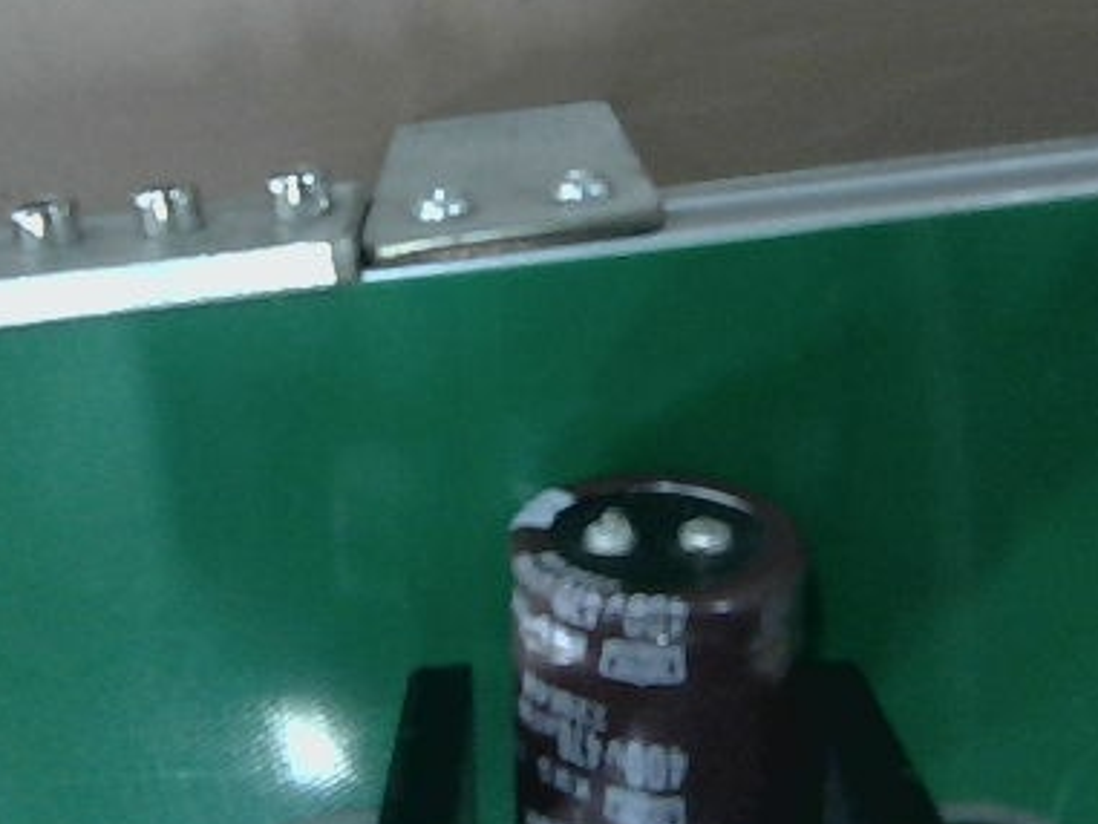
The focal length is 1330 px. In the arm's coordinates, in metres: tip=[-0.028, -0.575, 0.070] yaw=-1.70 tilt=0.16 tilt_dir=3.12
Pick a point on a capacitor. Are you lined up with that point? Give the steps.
Capacitor: at (655, 698)
Going straight down, the gripper lands at: (629, 745)
Gap right in the image ≈ 0.000 m
Gap up in the image ≈ 0.022 m
Image right, in the arm's axes = (cos(yaw), sin(yaw)) = (cos(-1.70), sin(-1.70)) = (-0.129, -0.992)
Image up, in the arm's axes = (-sin(yaw), cos(yaw)) = (0.992, -0.129)
Move = gap right × image right + gap up × image up = 0.000 × (-0.129, -0.992) + 0.022 × (0.992, -0.129) = (0.022, -0.003) m
New position = tip + move = (-0.028, -0.575) + (0.022, -0.003) = (-0.006, -0.578) m
Length of the move = √(0.022² + (-0.003)²) = 0.022 m
Lined up (within 0.02 m)? 0.022 ≥ 0.02, so no
